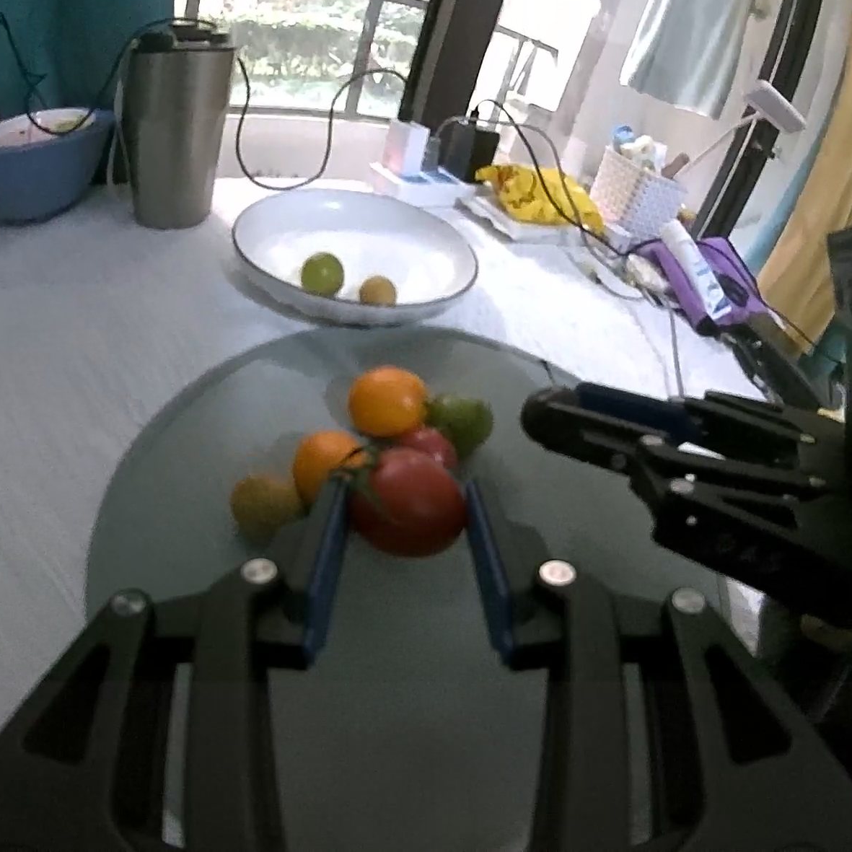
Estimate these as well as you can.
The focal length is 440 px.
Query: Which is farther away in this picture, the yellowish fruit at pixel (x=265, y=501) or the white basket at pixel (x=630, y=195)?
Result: white basket
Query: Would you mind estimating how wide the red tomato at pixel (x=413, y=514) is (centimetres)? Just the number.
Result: 2.8
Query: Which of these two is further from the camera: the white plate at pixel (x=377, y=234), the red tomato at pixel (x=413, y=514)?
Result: white plate
